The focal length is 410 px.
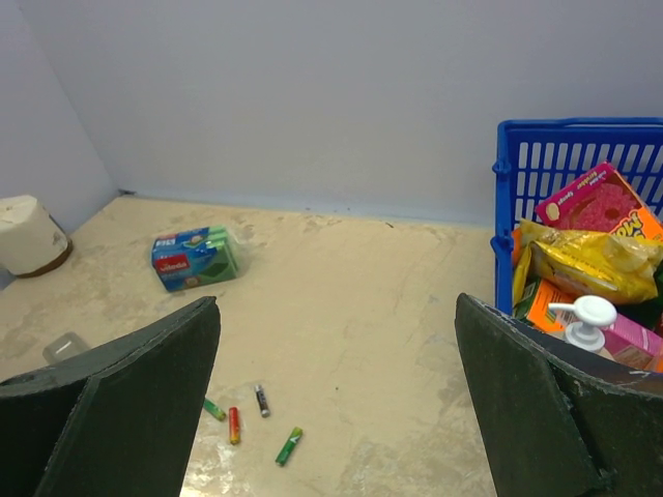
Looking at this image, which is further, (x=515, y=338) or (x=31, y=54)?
(x=31, y=54)

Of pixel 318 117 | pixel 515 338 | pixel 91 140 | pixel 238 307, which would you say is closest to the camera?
pixel 515 338

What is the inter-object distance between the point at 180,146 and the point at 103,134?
7.96 inches

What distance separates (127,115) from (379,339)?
696 mm

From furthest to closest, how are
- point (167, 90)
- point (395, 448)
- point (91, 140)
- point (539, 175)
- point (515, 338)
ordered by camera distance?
point (91, 140)
point (167, 90)
point (539, 175)
point (395, 448)
point (515, 338)

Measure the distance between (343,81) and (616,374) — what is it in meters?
0.650

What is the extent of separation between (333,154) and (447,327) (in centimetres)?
37.3

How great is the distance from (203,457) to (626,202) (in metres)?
0.591

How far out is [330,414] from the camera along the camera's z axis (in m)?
0.484

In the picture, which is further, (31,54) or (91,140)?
(91,140)

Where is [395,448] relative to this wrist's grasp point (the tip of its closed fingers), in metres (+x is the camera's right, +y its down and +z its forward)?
(0.062, 0.195, 0.296)

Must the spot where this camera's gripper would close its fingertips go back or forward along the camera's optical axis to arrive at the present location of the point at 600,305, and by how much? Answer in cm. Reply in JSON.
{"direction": "forward", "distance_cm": 17.5}

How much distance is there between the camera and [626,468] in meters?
0.063

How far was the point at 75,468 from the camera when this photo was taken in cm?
7.0

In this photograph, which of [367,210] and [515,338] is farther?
[367,210]

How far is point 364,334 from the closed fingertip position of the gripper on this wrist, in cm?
42.8

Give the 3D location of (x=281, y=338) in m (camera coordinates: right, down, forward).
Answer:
(-0.083, 0.118, 0.581)

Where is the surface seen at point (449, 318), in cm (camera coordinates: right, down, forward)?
(15.3, 8.9, 56.9)

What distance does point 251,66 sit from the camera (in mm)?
682

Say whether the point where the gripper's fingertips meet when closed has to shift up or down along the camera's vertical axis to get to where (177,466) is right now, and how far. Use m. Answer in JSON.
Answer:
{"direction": "down", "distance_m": 0.040}

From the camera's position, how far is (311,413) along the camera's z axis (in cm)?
48.9

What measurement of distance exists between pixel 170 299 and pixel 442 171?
0.505m

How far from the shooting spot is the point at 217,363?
22.03 inches

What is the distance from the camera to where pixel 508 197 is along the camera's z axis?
0.431 metres

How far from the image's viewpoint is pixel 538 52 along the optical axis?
54.2cm

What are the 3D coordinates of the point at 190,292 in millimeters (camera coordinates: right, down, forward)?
(-248, 63, 675)

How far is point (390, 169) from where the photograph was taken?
727 millimetres
